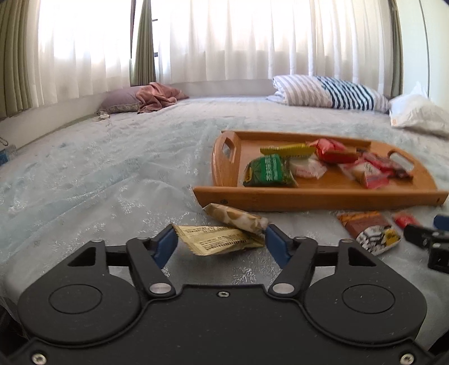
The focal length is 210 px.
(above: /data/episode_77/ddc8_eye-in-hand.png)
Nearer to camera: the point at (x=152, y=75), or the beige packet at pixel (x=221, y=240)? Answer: beige packet at pixel (x=221, y=240)
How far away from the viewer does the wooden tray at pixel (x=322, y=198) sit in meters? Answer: 0.20
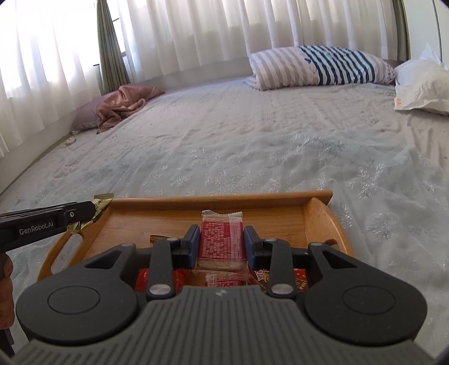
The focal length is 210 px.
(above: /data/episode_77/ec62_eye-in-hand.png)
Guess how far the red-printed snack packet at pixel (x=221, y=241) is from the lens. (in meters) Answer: 0.13
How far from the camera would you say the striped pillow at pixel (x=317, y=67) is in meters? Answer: 0.90
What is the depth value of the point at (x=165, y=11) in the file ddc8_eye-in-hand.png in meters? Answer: 1.36
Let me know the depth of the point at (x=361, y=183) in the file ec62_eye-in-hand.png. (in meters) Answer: 0.26
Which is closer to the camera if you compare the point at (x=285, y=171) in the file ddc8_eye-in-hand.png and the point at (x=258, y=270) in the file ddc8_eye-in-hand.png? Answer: point at (x=258, y=270) in the file ddc8_eye-in-hand.png
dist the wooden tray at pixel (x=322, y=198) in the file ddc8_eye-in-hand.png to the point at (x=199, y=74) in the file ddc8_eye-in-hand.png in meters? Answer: 1.72
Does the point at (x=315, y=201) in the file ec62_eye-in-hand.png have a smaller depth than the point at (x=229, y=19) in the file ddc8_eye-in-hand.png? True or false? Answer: True
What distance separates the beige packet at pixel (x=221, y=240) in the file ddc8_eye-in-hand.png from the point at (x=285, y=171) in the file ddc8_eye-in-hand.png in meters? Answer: 0.14
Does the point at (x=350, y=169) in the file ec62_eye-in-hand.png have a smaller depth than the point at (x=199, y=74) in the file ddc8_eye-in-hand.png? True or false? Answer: True
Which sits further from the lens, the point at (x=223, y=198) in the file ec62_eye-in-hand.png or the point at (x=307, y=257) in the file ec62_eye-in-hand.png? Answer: point at (x=223, y=198) in the file ec62_eye-in-hand.png
